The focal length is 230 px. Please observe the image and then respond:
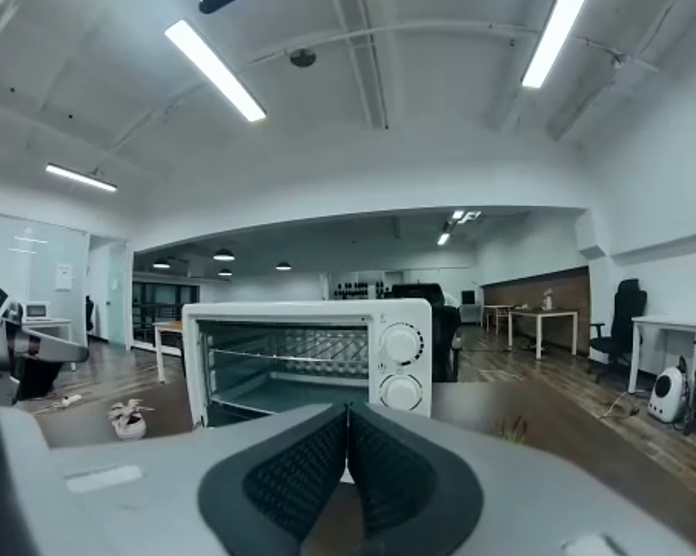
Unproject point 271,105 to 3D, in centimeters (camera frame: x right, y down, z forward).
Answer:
(-90.6, -206.7, 234.8)

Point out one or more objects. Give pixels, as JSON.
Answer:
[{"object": "wire rack", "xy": [285, 355]}]

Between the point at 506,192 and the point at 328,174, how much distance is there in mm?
2143

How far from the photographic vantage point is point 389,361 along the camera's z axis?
272 mm

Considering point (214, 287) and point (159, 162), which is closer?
point (159, 162)

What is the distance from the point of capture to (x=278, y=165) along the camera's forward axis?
2.93 metres

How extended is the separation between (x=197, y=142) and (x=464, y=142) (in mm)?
3645

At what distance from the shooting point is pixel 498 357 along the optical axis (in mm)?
3270

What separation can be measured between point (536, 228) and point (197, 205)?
17.762ft

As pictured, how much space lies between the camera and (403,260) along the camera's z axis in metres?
4.18

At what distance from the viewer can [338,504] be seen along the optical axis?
230 millimetres

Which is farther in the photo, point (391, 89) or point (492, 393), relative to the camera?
point (391, 89)

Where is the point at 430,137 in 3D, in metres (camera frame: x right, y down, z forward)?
(1.001, -1.716, 2.509)

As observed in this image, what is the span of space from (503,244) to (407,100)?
3293mm

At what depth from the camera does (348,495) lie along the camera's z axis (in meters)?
0.25

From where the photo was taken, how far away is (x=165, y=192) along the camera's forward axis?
346.1cm

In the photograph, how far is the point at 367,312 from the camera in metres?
0.28

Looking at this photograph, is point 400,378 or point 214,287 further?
point 214,287
